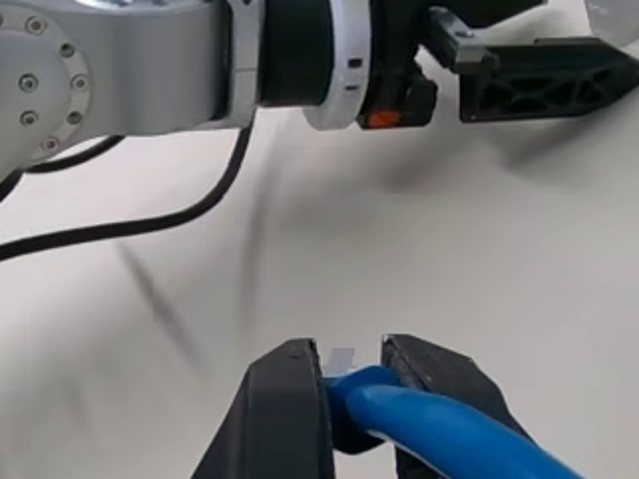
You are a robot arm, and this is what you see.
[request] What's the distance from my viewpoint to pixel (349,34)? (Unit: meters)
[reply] 0.269 m
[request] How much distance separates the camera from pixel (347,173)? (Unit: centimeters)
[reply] 34.4 cm
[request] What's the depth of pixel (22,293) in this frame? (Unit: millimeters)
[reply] 384 mm
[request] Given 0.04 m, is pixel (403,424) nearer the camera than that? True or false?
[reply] false
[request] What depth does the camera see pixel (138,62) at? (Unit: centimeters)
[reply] 25.5 cm
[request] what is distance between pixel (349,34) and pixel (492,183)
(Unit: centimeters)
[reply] 7.9 cm
